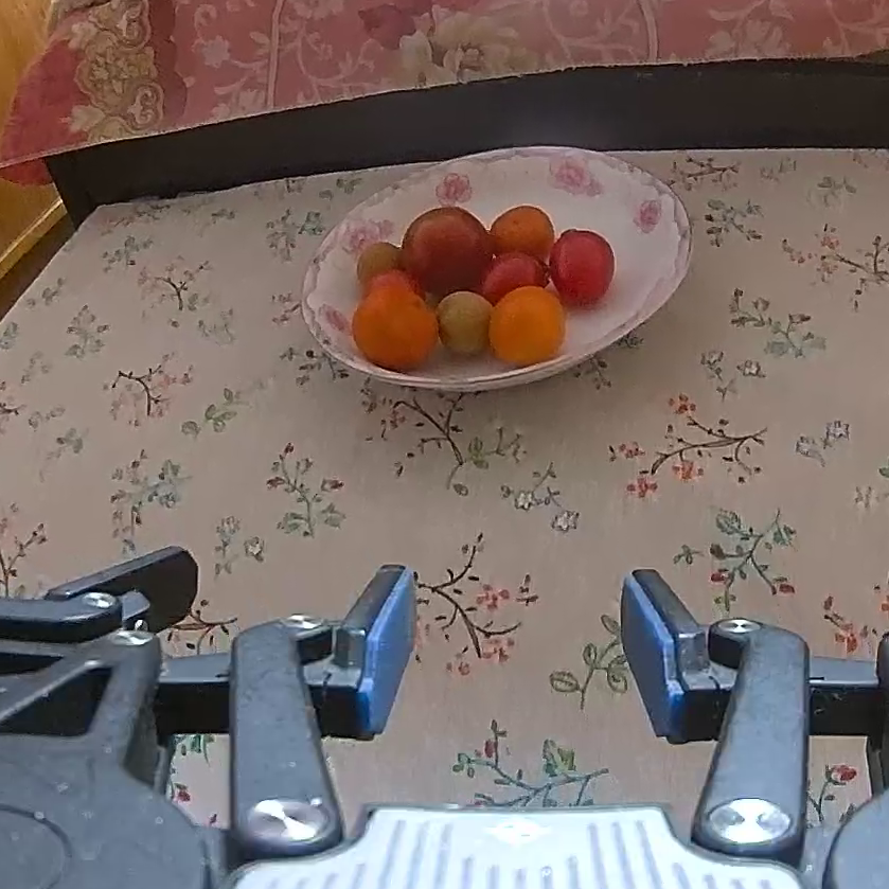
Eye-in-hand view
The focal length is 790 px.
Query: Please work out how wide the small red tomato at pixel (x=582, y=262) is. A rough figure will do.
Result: 1 inch
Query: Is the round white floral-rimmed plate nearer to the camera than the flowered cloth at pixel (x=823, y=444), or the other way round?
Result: the flowered cloth
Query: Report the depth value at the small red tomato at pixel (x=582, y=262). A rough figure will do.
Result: 14 inches
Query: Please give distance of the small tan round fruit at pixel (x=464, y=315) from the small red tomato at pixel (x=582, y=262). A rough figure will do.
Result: 2 inches
